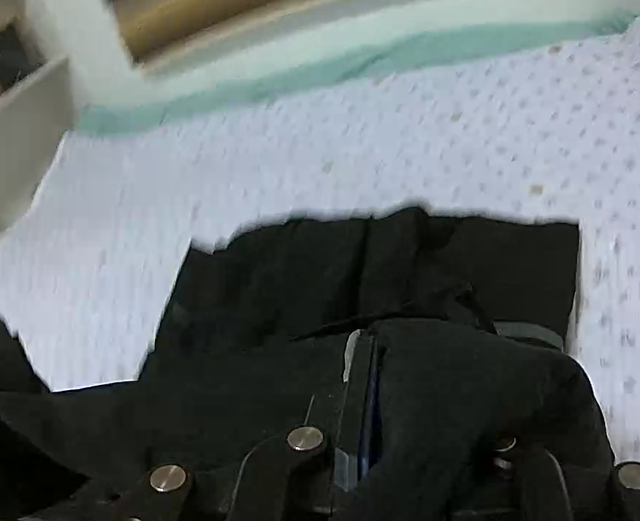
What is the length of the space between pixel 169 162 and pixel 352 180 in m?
0.518

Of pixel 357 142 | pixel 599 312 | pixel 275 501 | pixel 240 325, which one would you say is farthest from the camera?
pixel 357 142

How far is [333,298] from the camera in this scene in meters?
0.457

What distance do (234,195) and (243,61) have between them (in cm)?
47.8

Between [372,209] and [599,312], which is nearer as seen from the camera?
[599,312]

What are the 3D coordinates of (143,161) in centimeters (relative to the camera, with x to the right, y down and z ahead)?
(-44.7, -23.8, 106.2)

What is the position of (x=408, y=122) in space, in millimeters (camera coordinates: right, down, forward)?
(143, -229, 724)

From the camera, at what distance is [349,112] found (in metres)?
0.818

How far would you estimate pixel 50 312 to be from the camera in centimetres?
78.9

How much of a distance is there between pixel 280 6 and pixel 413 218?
697 mm

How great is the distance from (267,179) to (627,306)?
23.58 inches

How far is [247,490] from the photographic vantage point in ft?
0.231

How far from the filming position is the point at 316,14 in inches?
36.47

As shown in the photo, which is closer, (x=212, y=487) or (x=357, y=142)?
(x=212, y=487)

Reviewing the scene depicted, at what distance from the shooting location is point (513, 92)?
0.638 meters

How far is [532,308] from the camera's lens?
0.381m

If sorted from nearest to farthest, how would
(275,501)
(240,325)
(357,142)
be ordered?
(275,501) → (240,325) → (357,142)

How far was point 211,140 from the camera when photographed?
3.209ft

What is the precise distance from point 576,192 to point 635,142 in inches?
4.40

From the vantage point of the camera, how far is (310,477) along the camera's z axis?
7.9 centimetres

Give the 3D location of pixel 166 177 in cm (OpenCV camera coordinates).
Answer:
(-33.9, -17.5, 95.0)

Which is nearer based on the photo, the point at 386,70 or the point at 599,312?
the point at 599,312
